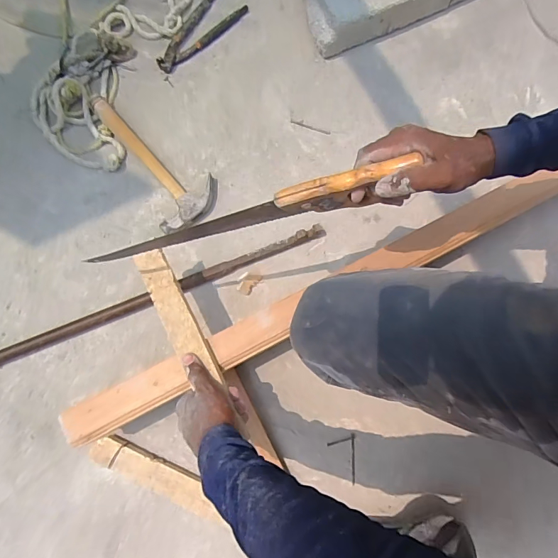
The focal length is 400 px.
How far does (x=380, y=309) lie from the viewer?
0.433 metres

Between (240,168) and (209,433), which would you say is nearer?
(209,433)

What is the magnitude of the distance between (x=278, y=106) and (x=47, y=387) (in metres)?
0.635

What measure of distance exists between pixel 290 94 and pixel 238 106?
0.100 meters

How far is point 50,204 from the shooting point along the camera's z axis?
730 millimetres

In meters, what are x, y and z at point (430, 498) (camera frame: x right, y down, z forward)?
(0.238, 0.343, 0.618)

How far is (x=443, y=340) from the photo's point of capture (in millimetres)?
404

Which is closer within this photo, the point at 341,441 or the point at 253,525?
the point at 253,525

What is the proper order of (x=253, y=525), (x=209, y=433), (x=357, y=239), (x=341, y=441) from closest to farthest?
(x=253, y=525) → (x=209, y=433) → (x=341, y=441) → (x=357, y=239)

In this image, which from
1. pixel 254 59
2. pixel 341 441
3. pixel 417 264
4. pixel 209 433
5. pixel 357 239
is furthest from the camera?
pixel 254 59

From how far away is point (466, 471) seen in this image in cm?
62.4

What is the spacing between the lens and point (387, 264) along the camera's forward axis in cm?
57.4

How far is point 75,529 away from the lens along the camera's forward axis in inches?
24.72

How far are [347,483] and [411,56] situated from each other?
792mm

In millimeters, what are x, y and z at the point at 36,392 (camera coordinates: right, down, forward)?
(-394, 184, 668)

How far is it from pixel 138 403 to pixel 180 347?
0.313ft

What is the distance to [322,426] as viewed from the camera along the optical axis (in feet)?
2.102

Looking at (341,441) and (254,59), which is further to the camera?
(254,59)

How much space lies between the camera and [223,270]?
67.4cm

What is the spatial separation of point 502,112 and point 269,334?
61.8 cm

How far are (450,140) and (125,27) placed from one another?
0.697 metres

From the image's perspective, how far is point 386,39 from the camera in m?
0.756

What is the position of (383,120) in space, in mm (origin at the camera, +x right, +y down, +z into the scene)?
(201, -305, 749)
